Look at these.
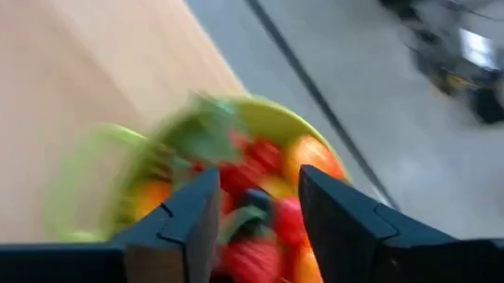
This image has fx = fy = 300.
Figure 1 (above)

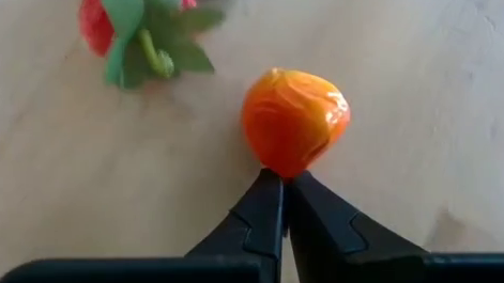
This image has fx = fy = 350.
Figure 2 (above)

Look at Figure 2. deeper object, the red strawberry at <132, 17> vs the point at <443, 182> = point at <443, 182>
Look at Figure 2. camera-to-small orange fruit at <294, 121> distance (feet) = 0.3
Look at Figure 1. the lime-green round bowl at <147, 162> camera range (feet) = 0.5
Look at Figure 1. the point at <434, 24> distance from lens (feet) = 8.4
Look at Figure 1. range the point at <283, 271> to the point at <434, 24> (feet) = 9.9
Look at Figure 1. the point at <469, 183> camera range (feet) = 7.9
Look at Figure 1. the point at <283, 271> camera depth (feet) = 0.5
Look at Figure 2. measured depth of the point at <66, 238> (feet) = 0.3
